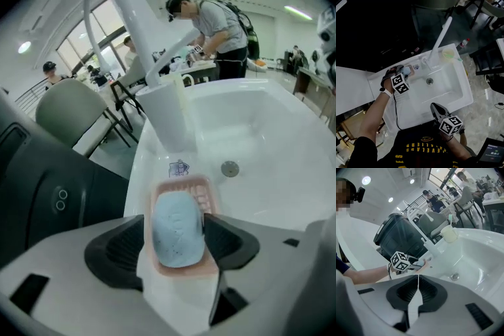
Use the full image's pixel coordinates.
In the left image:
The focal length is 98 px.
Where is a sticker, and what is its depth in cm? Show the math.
Location: (178, 168)
Edges: (169, 168), (189, 167)
Apparent size = sqrt((189 - 169)^2 + (168 - 167)^2) = 20 px
Real size: about 3.4 cm
Distance = focal length * real size / apparent size = 98 * 3.4 / 20 = 16.7 cm
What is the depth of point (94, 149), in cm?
53.9
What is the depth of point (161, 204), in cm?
9.3
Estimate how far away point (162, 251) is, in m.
0.076
